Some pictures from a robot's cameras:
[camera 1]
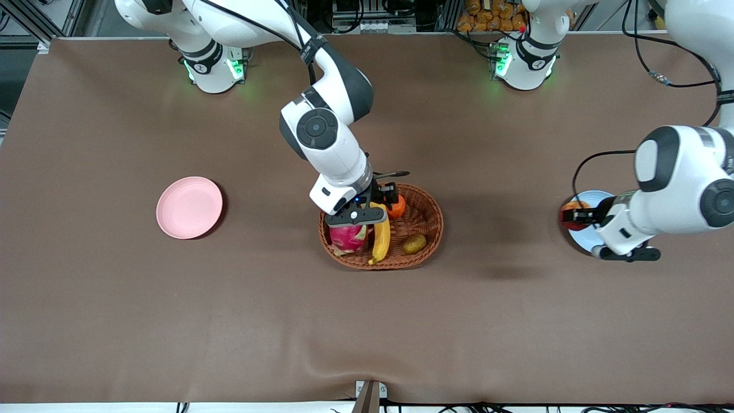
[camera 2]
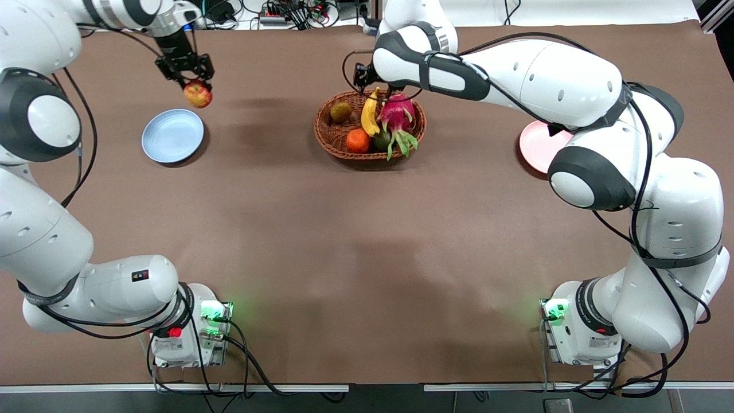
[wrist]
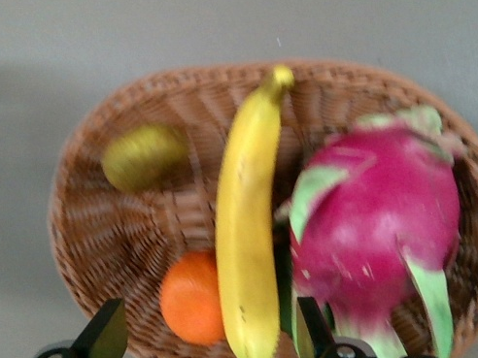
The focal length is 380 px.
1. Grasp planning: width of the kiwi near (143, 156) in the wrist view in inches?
1.8 inches.
